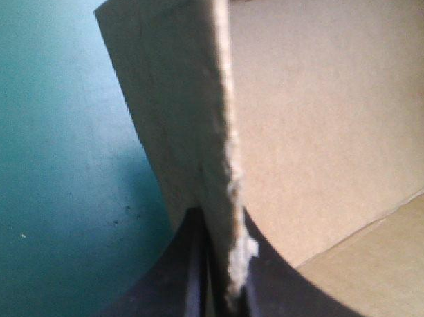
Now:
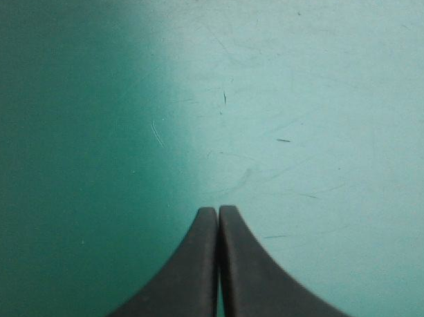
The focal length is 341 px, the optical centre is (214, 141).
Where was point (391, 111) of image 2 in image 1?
out of view
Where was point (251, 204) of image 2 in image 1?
out of view
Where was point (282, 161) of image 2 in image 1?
out of view
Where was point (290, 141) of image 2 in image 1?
out of view
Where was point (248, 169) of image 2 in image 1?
out of view
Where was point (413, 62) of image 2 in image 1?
out of view
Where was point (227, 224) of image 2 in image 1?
on the gripper
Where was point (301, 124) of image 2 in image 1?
out of view
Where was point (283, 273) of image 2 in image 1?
on the gripper
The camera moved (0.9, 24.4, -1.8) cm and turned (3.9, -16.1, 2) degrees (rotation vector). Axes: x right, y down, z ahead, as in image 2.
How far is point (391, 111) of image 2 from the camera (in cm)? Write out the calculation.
Match in image 1: out of view, so can't triangulate
Estimated depth ≈ 23.1 cm
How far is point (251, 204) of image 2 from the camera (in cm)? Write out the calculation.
Match in image 1: out of view, so can't triangulate
Estimated depth ≈ 21.1 cm
